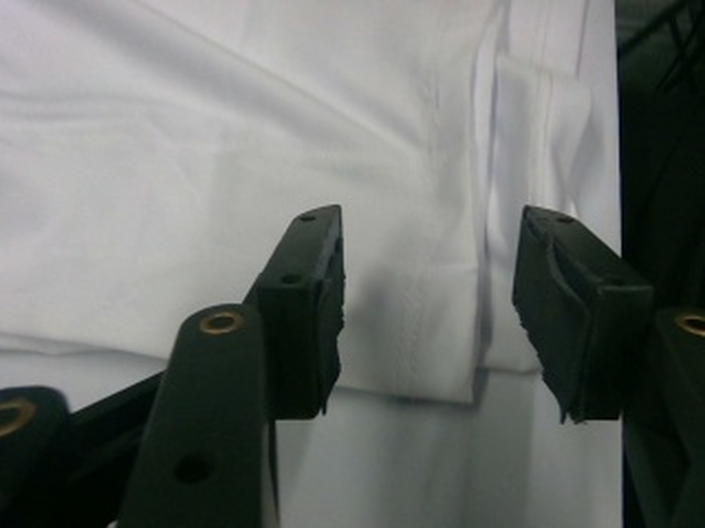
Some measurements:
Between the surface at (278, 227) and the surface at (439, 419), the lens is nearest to the surface at (439, 419).
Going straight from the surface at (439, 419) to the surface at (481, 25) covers 4.6 inches.
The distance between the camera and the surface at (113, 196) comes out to 5.8 inches.
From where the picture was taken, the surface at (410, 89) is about 5.5 inches away.
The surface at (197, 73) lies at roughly 6.4 inches from the camera.
